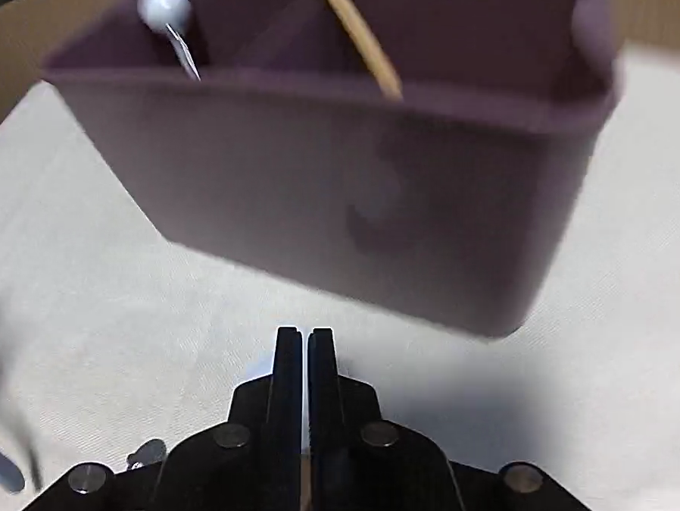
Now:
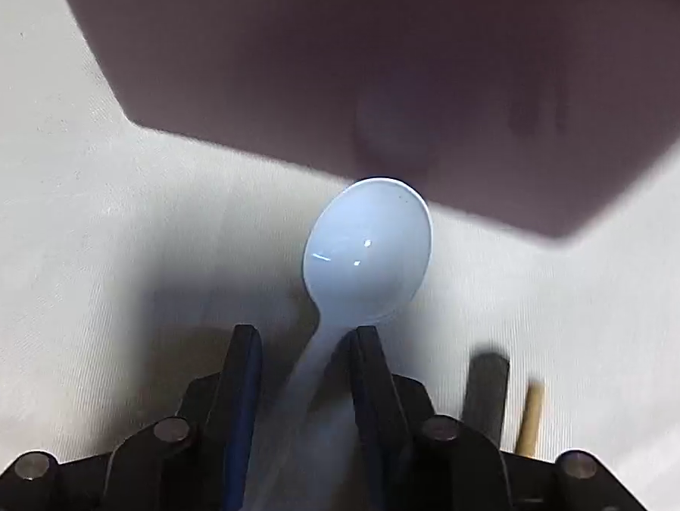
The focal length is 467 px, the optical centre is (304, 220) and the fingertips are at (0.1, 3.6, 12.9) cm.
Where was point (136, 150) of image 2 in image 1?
[163, 259]
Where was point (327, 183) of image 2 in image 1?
[298, 290]
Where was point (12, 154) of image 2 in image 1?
[79, 255]
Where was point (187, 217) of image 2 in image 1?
[189, 313]
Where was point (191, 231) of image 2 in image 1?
[191, 324]
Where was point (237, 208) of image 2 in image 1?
[226, 310]
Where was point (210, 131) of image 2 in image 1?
[212, 248]
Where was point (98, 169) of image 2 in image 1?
[137, 271]
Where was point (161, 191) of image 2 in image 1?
[174, 292]
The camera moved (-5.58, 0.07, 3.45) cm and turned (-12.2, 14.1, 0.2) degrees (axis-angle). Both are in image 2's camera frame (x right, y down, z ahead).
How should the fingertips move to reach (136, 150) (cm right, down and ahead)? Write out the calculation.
Same point in image 1: (163, 259)
Lens distortion: small
Without the rotation = (163, 259) rotated by (12.2, -14.1, -0.2) degrees = (23, 158)
Disparity in x = 23 - 136 = -113 px
Pixels from centre = 23 - 304 = -281 px
Depth = (focal length * move right - pixels from centre * move ahead) / disparity = (467 * (-5.58) - (-281) * 3.45) / (-113) = (-2605.86 - (-969.45)) / (-113) = -1636.41 / (-113) = 14.5 cm
Right of the camera: about -5.5 cm
Down from the camera: about -2.3 cm
Offset = (right, down, depth) - fingertips = (-5.5, -2.3, 14.5) - (0.1, 3.6, 12.9) = (-5.6, -5.9, 1.6) cm
Between the fingers? no
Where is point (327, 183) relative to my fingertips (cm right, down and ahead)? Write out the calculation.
Same point in image 1: (298, 290)
Lens distortion: small
Without the rotation = (298, 290) rotated by (12.2, -14.1, -0.2) degrees = (181, 190)
Disparity in x = 181 - 327 = -146 px
Pixels from centre = 181 - 304 = -123 px
Depth = (focal length * move right - pixels from centre * move ahead) / disparity = (467 * (-5.58) - (-123) * 3.45) / (-146) = (-2605.86 - (-424.35)) / (-146) = -2181.51 / (-146) = 14.9 cm
Right of the camera = (x - centre x) * depth / focal length = (327 - 304) * 14.9 / 467 = 0.7 cm
Down from the camera = (y - centre y) * depth / focal length = (183 - 220) * 14.9 / 467 = -1.2 cm
Offset = (right, down, depth) - fingertips = (0.7, -1.2, 14.9) - (0.1, 3.6, 12.9) = (0.6, -4.8, 2.0) cm
Between the fingers? no
